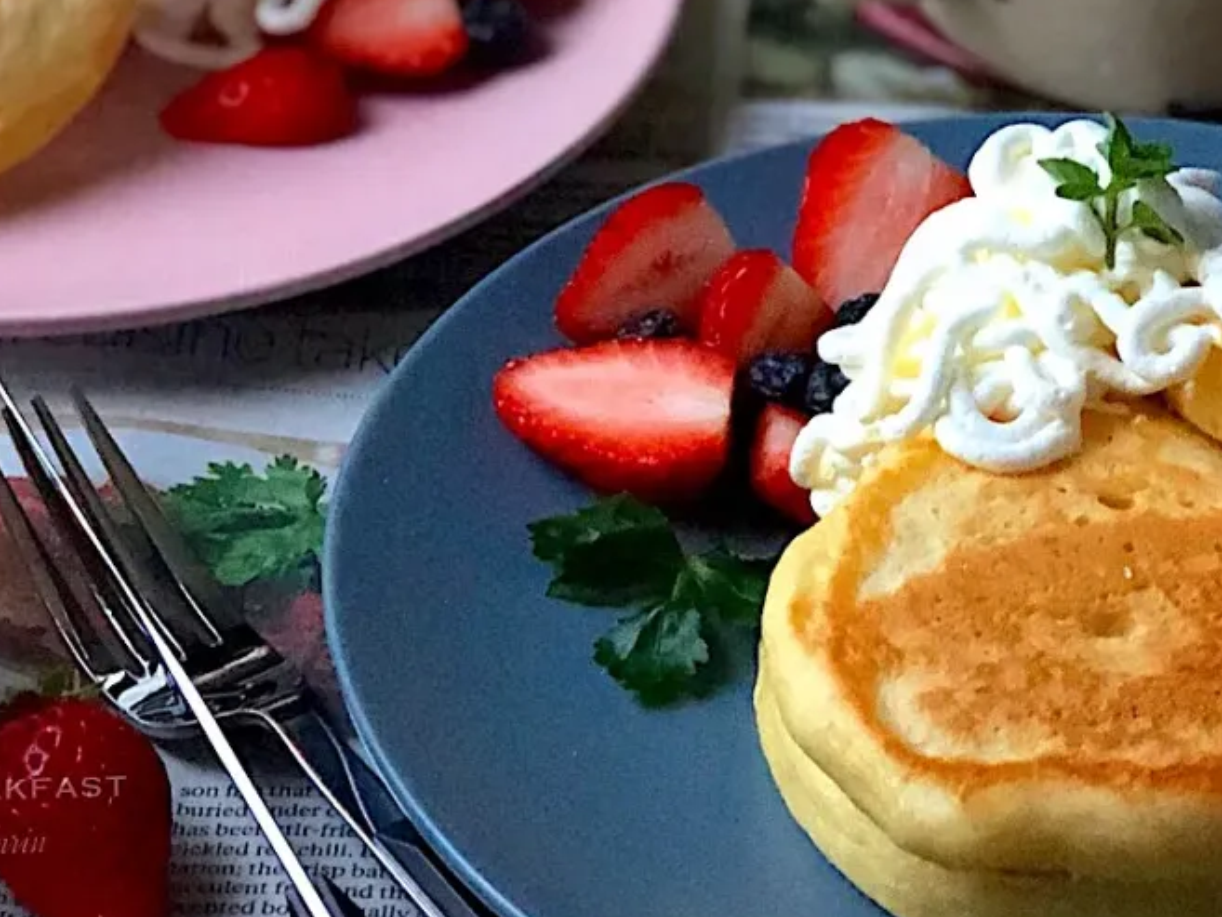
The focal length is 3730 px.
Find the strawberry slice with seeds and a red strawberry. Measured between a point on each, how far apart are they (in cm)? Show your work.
Strawberry slice with seeds: pixel (624, 413), depth ≈ 56.6 cm
Red strawberry: pixel (77, 821), depth ≈ 52.4 cm
Difference across the image ≈ 9.7 cm
Depth difference = 56.6 - 52.4 = 4.2 cm
Distance = √(difference across the image² + depth difference²) = √(9.7² + 4.2²) = 10.6 cm
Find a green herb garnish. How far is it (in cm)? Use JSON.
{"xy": [650, 594], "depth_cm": 54.8}
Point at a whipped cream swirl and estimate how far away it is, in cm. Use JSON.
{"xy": [1033, 315], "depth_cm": 53.7}
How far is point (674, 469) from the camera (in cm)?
56.1
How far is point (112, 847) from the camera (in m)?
0.52
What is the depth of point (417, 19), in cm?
68.4
